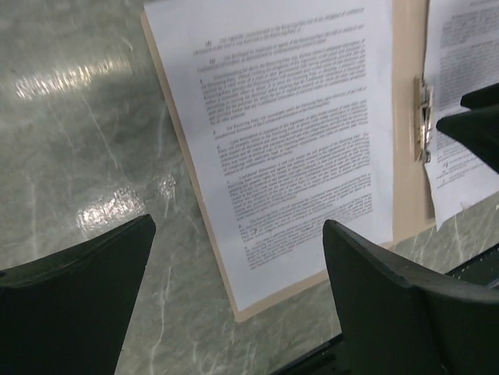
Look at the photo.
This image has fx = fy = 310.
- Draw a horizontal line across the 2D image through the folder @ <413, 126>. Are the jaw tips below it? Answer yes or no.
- Yes.
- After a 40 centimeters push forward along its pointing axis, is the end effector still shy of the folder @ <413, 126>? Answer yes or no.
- no
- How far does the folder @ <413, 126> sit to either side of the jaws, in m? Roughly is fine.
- Looks like 0.19 meters to the right.
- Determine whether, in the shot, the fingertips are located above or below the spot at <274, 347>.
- The fingertips appear above the spot at <274, 347> in the shot.
